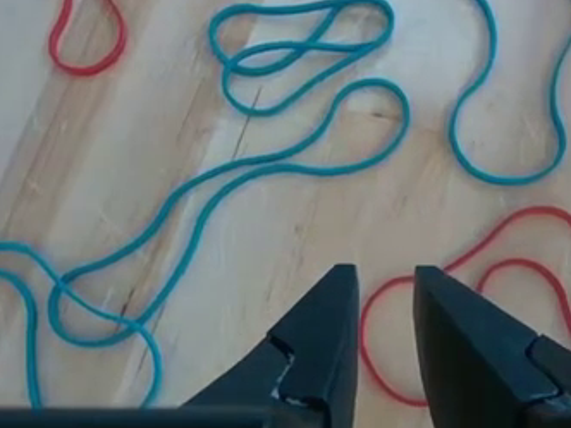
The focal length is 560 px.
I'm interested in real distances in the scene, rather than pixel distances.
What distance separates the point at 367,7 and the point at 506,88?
0.066 meters

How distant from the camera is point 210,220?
0.205 m

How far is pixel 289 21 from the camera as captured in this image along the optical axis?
0.228 m

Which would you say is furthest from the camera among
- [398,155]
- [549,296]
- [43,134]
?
[43,134]

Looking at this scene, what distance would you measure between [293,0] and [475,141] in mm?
96

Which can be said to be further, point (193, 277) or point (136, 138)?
point (136, 138)

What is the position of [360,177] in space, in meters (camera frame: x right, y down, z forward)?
(0.028, -0.013, 0.203)

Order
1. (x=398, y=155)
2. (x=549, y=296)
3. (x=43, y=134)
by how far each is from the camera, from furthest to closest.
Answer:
(x=43, y=134) → (x=398, y=155) → (x=549, y=296)

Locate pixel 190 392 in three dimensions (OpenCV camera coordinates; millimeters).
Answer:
(-30, 58, 187)

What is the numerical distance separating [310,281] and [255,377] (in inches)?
5.10

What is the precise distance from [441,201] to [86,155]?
0.436 feet

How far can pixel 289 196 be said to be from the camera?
8.03 inches

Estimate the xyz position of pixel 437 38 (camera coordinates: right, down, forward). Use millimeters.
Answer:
(61, -70, 217)

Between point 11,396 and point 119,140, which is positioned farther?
point 119,140

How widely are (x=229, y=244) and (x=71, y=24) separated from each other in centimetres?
11.9

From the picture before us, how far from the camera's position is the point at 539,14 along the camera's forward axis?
0.706ft

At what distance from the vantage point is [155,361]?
19.1 cm

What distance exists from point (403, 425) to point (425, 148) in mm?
96

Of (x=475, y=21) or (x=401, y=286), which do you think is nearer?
(x=401, y=286)

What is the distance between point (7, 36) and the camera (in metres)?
0.242

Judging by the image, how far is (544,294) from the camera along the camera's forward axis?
0.181 meters

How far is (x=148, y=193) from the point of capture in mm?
211

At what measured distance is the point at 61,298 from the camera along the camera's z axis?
0.202 meters
